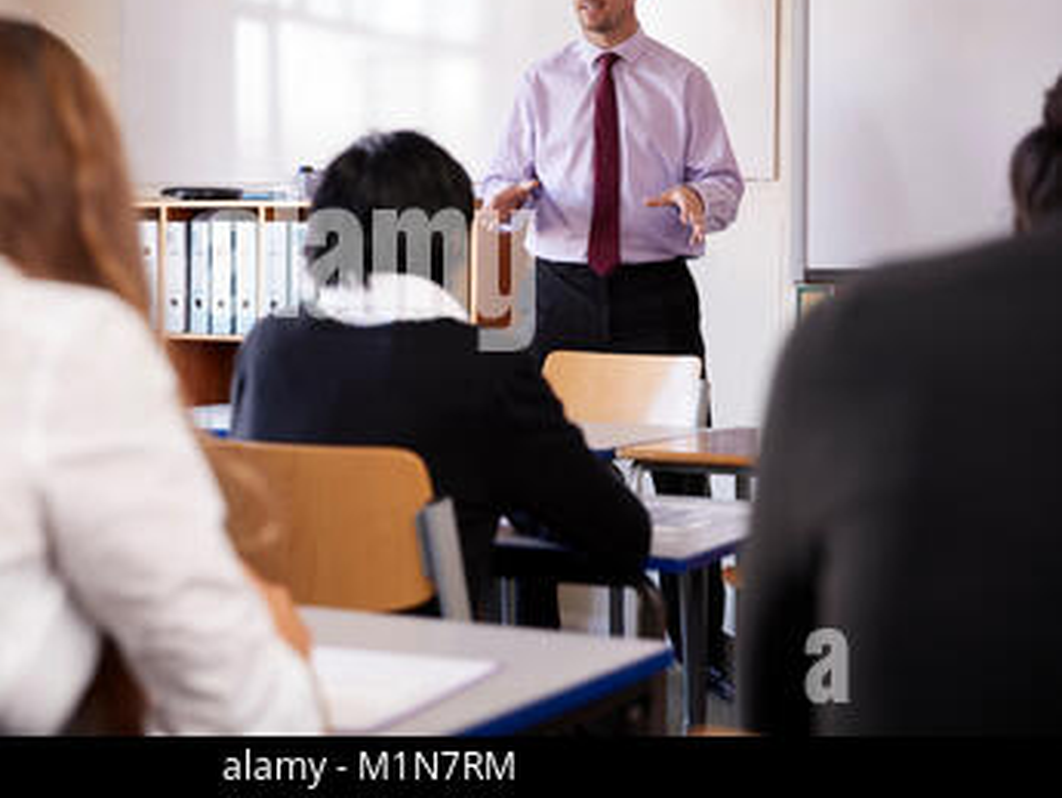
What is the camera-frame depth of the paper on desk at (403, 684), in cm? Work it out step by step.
Opposite edges: (311, 655), (493, 671)
Actual size parallel to the image plane ≈ 15.3 cm
Size in the image = sqrt((493 - 311)^2 + (671 - 655)^2) = 183 px
Focal length ≈ 1650 px
Depth = focal length * actual size / size in the image = 1650 * 15.3 / 183 = 138.0 cm
